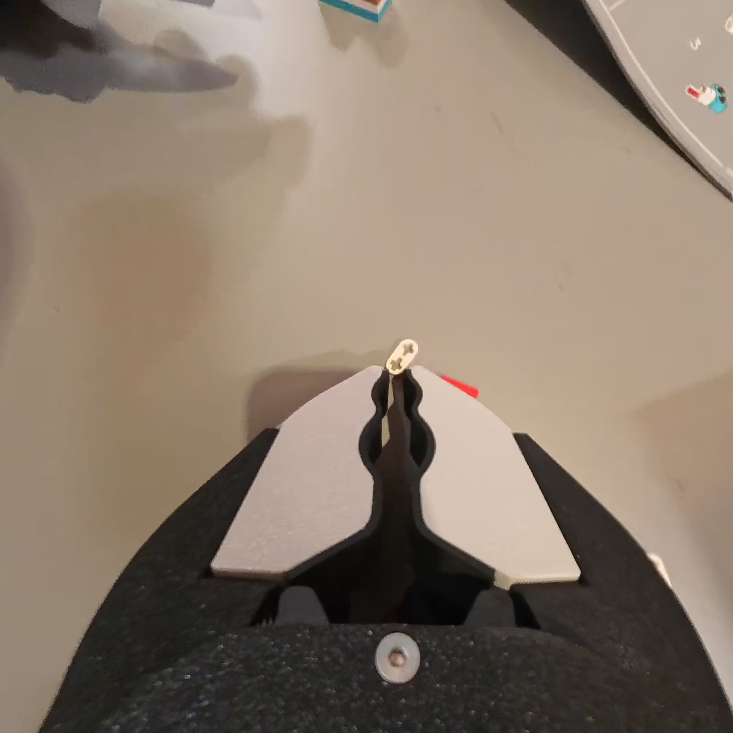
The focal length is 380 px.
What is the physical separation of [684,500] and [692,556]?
0.066ft

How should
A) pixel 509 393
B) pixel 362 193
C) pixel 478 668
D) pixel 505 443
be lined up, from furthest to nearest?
pixel 362 193, pixel 509 393, pixel 505 443, pixel 478 668

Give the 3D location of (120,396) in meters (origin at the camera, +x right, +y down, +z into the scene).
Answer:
(-0.091, 0.012, 0.150)

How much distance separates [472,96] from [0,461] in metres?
0.241

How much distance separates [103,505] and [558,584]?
5.94 inches

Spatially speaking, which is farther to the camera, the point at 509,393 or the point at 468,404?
the point at 509,393

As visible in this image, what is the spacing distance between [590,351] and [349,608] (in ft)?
0.438

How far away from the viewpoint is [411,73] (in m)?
0.182

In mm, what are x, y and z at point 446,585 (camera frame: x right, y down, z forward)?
(16, 42, 68)

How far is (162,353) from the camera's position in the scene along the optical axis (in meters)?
0.154

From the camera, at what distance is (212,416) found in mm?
147

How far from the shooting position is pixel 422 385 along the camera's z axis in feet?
0.372

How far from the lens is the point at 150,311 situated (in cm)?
15.9

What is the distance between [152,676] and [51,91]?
235 mm

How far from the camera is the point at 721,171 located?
158 mm

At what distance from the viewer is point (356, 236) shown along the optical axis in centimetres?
16.3

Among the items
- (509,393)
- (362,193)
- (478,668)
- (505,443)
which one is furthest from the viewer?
(362,193)

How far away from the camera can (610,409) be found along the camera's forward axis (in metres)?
0.139

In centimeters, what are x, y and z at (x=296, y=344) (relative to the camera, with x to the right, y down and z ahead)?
(-2.6, -0.8, 15.3)

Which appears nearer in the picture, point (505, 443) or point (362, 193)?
point (505, 443)

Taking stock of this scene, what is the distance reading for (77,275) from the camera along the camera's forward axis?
0.164 metres

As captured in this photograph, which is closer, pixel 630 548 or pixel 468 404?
pixel 630 548

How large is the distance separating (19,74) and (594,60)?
258 mm
